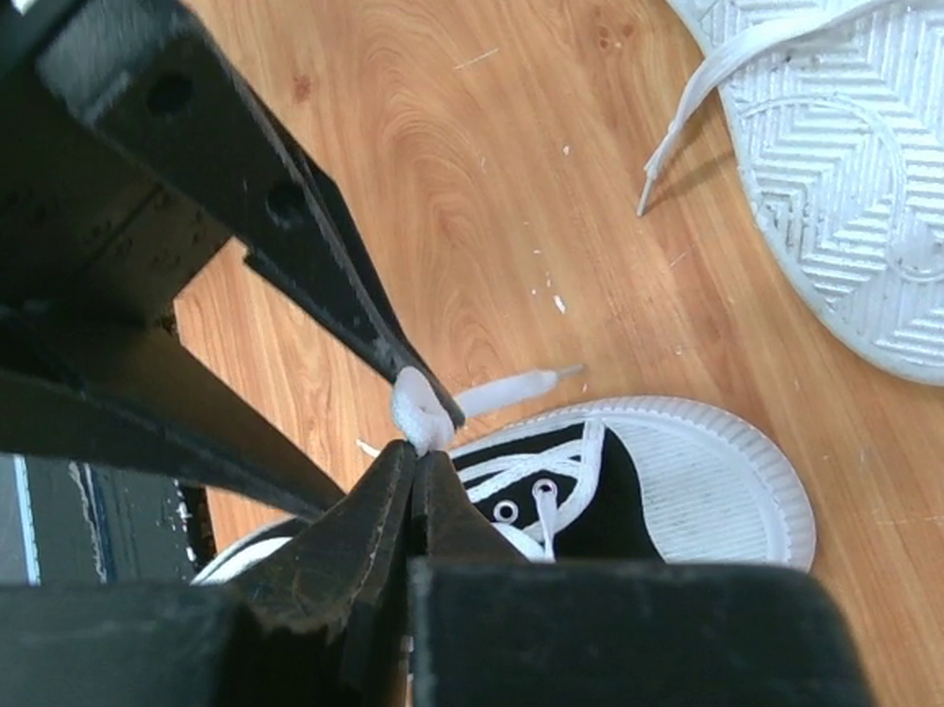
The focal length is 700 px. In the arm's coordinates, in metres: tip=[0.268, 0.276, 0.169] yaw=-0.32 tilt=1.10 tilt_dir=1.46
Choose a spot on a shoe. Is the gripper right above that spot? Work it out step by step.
Shoe: at (935, 116)
Where the gripper would land: (555, 476)
Offset right in the image ≈ 0.122 m
Offset up in the image ≈ 0.097 m
Image right, in the arm's axes = (cos(yaw), sin(yaw)) = (cos(-0.32), sin(-0.32)) = (0.949, -0.315)
Image up, in the arm's axes = (-sin(yaw), cos(yaw)) = (0.315, 0.949)
Move = offset right · image right + offset up · image up = 0.122 · (0.949, -0.315) + 0.097 · (0.315, 0.949) = (0.146, 0.054) m
Target = tip + move = (0.268, 0.276) + (0.146, 0.054) = (0.414, 0.330) m
Length of the move = √(0.146² + 0.054²) = 0.156 m
Lined up (within 0.02 m)? 0.156 ≥ 0.02, so no
